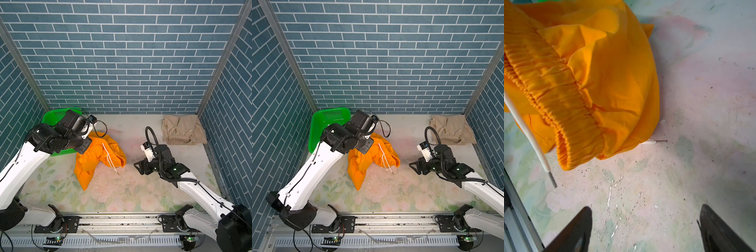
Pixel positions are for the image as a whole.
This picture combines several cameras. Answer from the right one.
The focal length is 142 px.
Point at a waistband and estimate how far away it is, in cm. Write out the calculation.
Location: (551, 87)
Endpoints: (515, 84), (559, 55)
Size in the image = sqrt((559 - 515)^2 + (84 - 55)^2) = 53 px
True size: about 4.4 cm
Depth = focal length * true size / size in the image = 142 * 4.4 / 53 = 11.8 cm
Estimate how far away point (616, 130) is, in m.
0.15
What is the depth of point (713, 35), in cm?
30.1
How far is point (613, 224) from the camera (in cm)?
23.3
